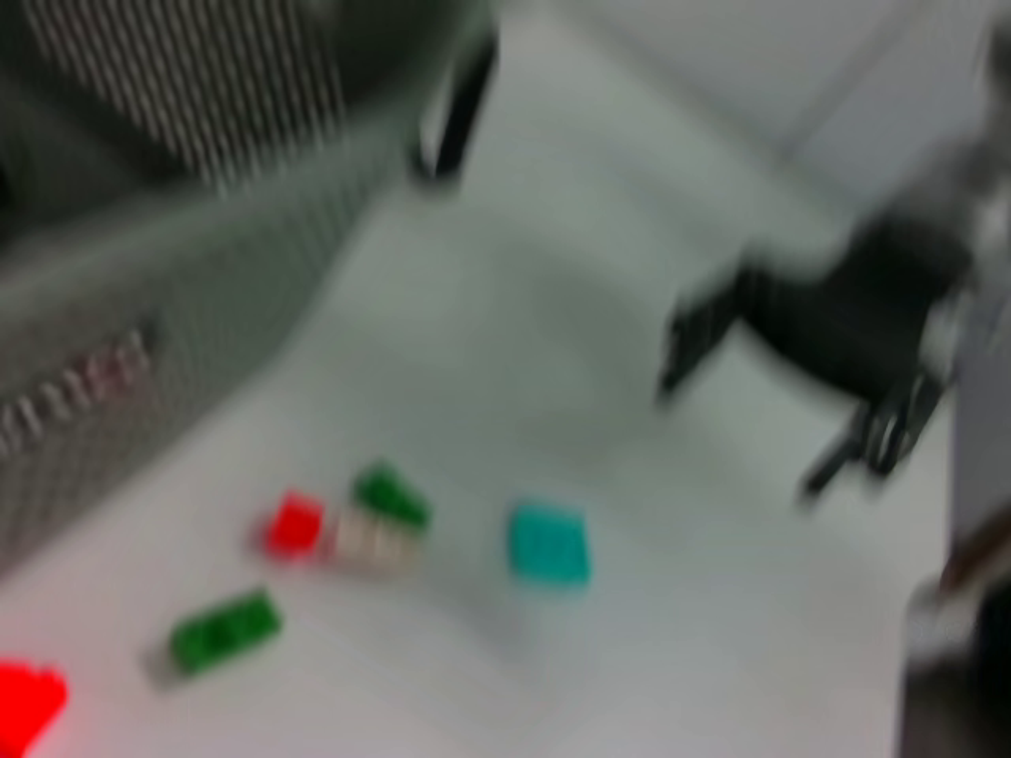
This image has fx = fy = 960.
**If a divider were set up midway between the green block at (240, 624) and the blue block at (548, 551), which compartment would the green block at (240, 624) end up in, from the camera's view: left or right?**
Left.

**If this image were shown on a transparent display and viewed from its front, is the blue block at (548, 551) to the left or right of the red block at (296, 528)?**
Right.

